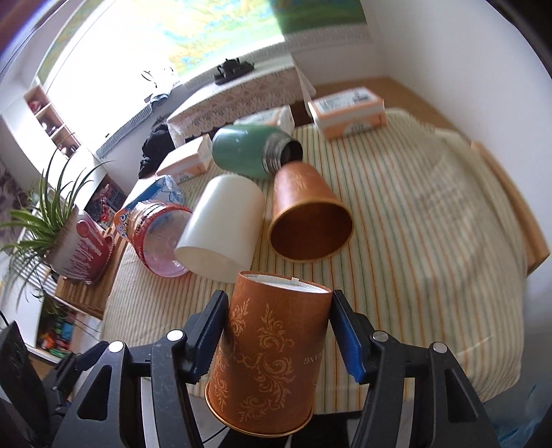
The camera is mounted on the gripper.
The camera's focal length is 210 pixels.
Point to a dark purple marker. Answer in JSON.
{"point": null}
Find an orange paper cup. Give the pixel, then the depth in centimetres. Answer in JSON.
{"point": [269, 355], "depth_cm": 9}
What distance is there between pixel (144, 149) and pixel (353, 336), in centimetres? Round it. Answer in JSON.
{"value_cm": 159}
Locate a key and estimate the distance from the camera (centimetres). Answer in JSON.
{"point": null, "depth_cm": null}
